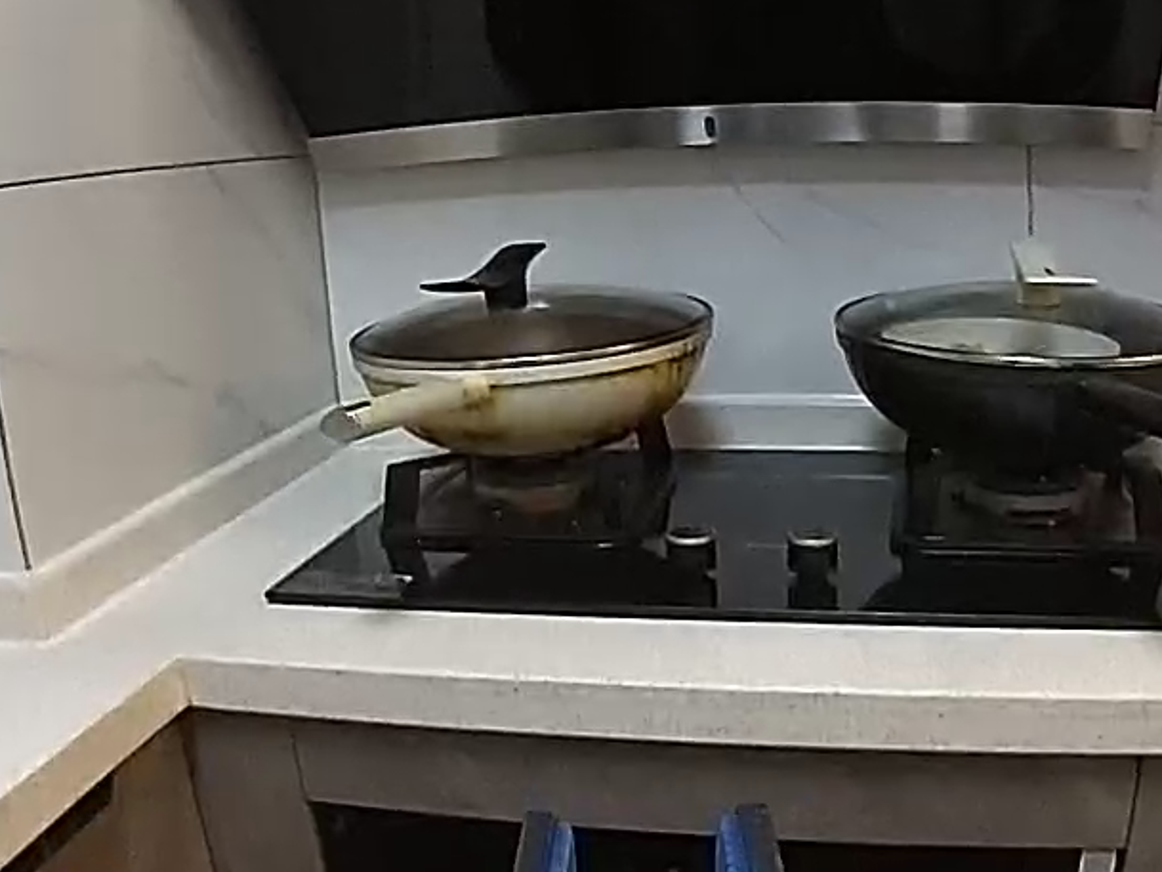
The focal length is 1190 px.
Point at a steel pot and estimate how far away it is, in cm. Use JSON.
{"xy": [500, 374], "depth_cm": 91.4}
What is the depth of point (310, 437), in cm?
129.2
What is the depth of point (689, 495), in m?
1.098
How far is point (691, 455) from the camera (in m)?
1.226
